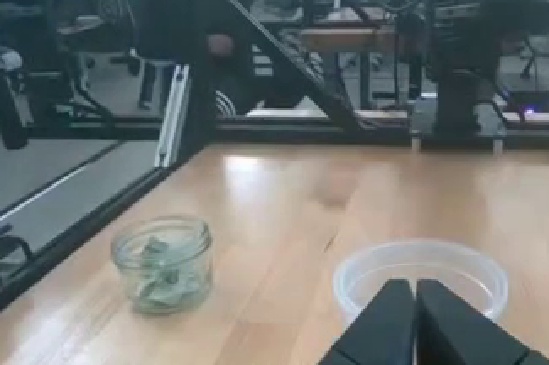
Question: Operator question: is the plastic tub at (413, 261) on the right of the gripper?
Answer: yep

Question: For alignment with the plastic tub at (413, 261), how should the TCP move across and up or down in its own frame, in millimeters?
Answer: right by 27, then down by 101

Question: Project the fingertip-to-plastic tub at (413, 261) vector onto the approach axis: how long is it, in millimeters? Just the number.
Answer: 250

